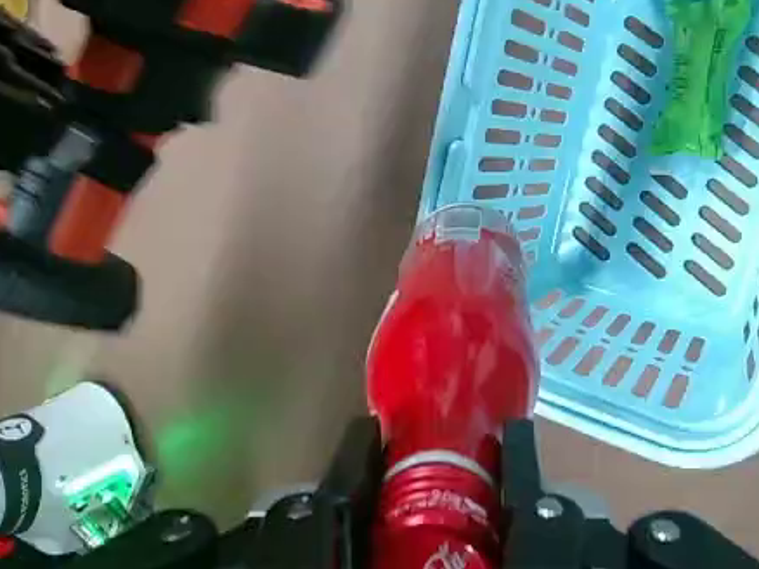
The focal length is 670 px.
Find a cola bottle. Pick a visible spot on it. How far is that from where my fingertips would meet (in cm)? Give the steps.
Where the fingertips would meet: pixel (444, 449), depth ≈ 15.6 cm
Cola bottle: pixel (446, 375), depth ≈ 16.0 cm
Forward = object depth − fingertip depth = 16.0 − 15.6 = 0.4 cm
Right of the fingertips ≈ 0.0 cm
Down from the fingertips ≈ -1.6 cm
Straight-line distance = √(forward² + right² + down²) = √(0.4² + 0.0² + (-1.6)²) = 1.6 cm
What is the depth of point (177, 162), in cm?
76.7
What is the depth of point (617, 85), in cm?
54.5
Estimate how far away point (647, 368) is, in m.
0.445
